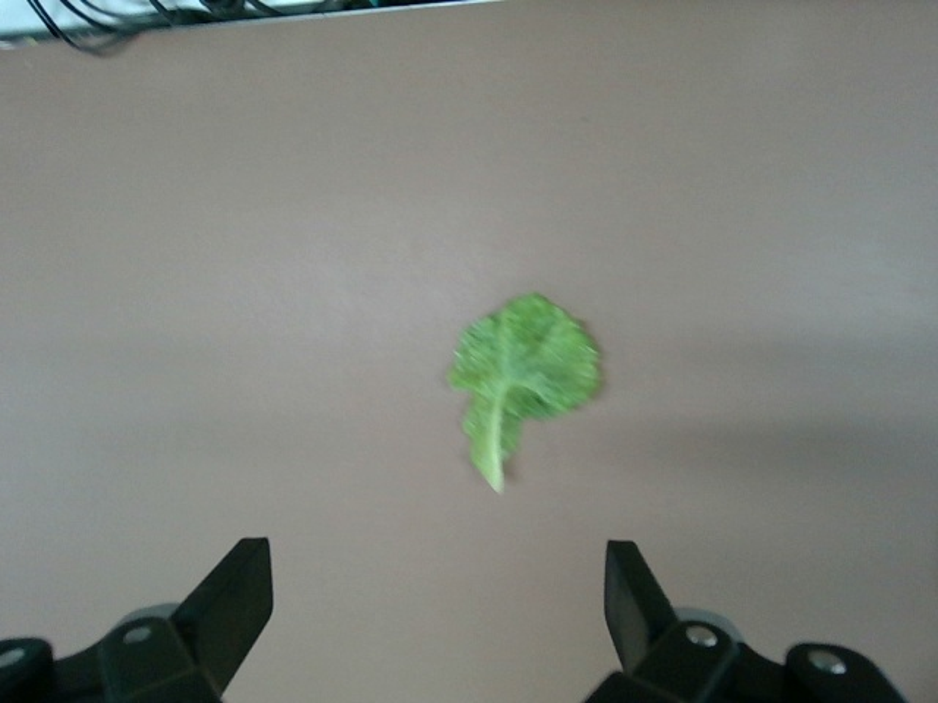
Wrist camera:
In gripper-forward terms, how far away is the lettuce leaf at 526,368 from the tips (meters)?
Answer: 0.335m
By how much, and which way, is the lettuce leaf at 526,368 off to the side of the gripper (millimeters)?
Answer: 56mm to the right
